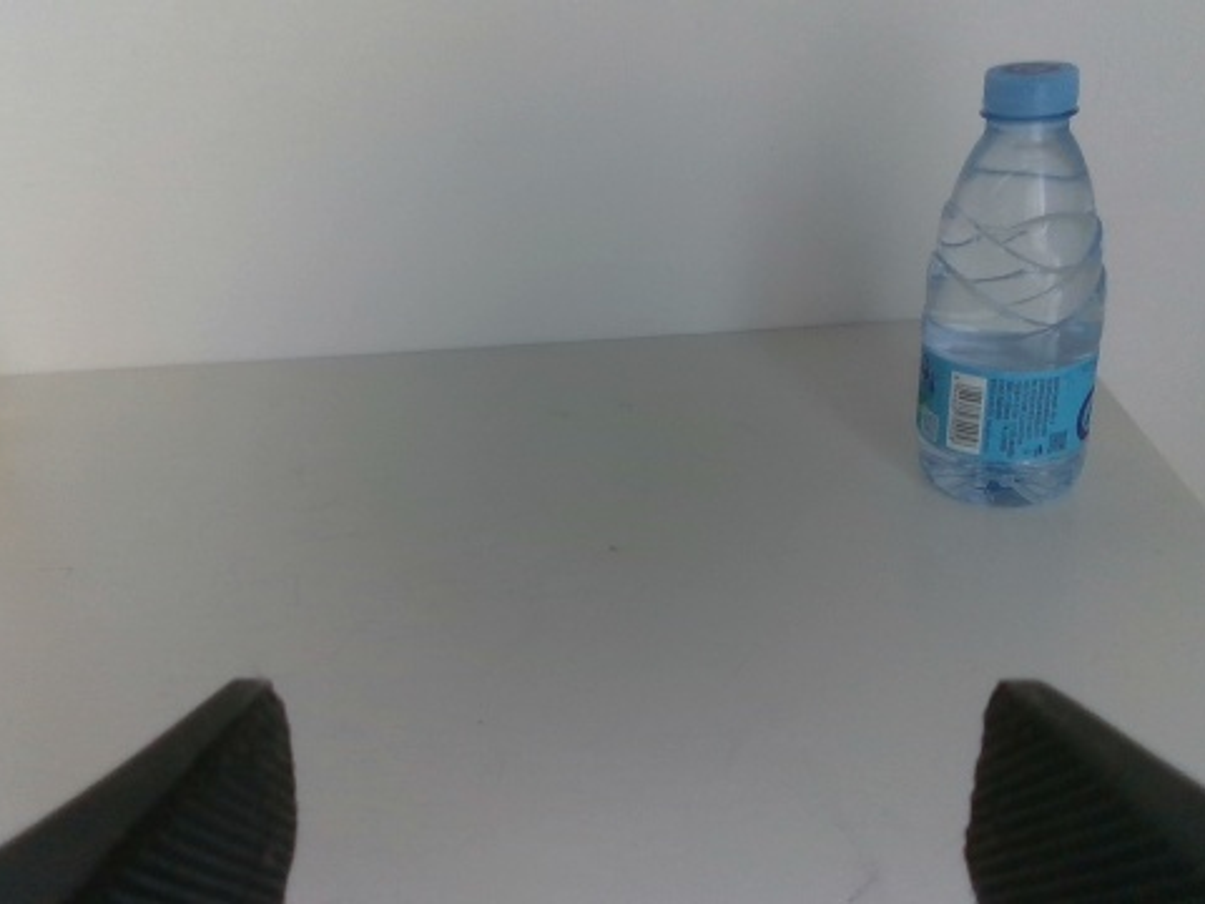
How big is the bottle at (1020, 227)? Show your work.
Actual size: about 16.2 cm
Opposite edges: (994, 502), (1037, 65)
Size in pixels = sqrt((1037 - 994)^2 + (502 - 65)^2) = 439 px
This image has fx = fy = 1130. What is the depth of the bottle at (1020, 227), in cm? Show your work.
Depth = focal length * actual size / size in pixels = 1130 * 16.2 / 439 = 41.7 cm
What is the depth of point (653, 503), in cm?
48.3
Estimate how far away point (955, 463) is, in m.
0.449
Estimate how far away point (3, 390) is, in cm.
66.1
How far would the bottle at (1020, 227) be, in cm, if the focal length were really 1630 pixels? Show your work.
Depth = focal length * actual size / size in pixels = 1630 * 16.2 / 439 = 60.2 cm
